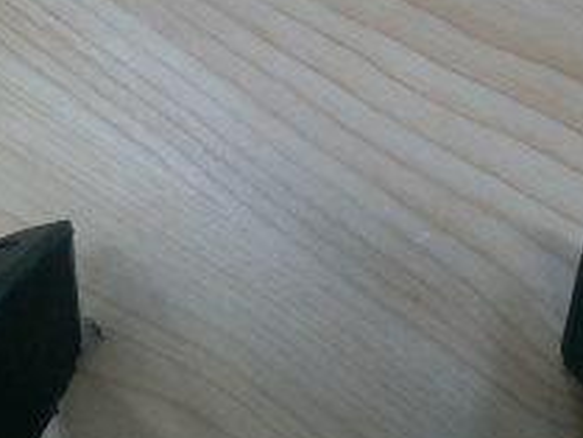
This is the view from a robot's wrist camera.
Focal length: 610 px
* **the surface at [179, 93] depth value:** 12.8 centimetres
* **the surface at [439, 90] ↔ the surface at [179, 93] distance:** 5.5 centimetres
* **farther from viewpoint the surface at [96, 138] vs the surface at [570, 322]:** the surface at [96, 138]
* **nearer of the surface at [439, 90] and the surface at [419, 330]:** the surface at [419, 330]
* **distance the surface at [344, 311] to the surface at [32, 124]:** 7.4 centimetres
